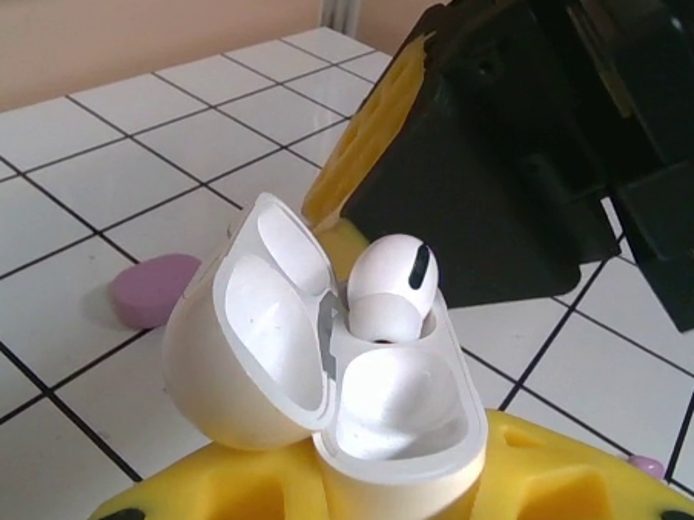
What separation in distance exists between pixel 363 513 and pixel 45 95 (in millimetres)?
629

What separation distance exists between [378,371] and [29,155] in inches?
20.19

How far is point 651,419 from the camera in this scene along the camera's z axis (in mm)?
389

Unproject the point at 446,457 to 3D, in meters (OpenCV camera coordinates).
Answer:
(0.011, 0.022, 0.069)

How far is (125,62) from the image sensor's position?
645 millimetres

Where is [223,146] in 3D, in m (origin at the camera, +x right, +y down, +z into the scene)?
(-0.114, -0.106, 0.566)

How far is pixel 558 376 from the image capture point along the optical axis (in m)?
0.407

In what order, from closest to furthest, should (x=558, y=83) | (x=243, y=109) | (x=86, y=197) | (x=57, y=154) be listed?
(x=558, y=83) → (x=86, y=197) → (x=57, y=154) → (x=243, y=109)

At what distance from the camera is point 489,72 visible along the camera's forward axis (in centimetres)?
11.4

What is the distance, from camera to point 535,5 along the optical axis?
0.401 ft

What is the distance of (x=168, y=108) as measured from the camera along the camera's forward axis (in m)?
0.606

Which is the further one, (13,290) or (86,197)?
(86,197)

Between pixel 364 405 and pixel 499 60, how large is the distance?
0.230 feet

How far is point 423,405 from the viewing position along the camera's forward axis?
8.0cm

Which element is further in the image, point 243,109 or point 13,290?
point 243,109

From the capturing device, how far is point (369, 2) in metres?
0.852

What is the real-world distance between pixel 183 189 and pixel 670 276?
0.446m
